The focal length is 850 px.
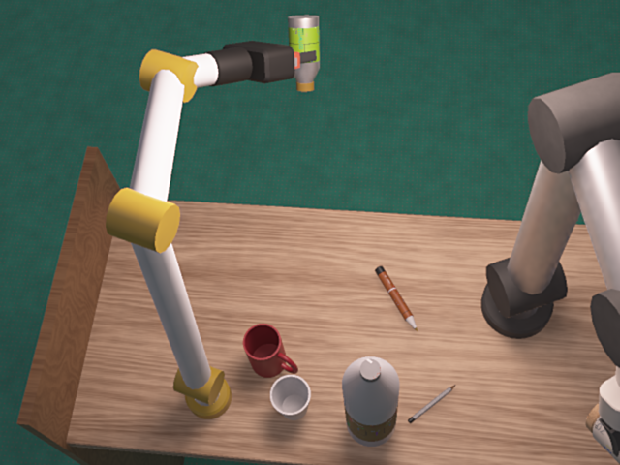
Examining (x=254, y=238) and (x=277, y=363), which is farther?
(x=254, y=238)

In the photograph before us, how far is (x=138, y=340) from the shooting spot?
1.592 metres

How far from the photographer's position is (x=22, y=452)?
245.2 centimetres

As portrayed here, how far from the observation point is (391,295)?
1.581 metres

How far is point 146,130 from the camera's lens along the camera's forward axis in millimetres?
1117

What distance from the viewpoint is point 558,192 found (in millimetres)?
1122

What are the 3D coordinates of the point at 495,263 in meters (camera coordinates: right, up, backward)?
(0.318, -0.054, -1.451)

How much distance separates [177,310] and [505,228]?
74.2cm

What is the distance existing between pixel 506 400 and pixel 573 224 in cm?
41.6

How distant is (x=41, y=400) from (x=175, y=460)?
983mm

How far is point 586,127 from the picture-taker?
0.988 m

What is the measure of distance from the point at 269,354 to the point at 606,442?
613mm

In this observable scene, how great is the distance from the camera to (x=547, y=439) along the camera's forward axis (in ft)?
4.790

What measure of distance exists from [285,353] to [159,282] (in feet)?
1.583

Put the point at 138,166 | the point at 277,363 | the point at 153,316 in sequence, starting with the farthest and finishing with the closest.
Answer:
the point at 153,316 → the point at 277,363 → the point at 138,166

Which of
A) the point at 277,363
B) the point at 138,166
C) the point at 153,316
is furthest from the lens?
the point at 153,316

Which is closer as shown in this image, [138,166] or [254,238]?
[138,166]

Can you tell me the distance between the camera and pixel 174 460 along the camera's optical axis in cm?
230.3

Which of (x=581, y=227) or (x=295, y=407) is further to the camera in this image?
(x=581, y=227)

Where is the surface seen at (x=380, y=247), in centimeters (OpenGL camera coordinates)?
(13.6, -2.9, -164.3)

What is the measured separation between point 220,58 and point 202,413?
2.029 feet

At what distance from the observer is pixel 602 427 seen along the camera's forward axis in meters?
1.214

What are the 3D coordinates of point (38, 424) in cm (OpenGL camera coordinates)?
(-44.6, -31.6, -139.1)
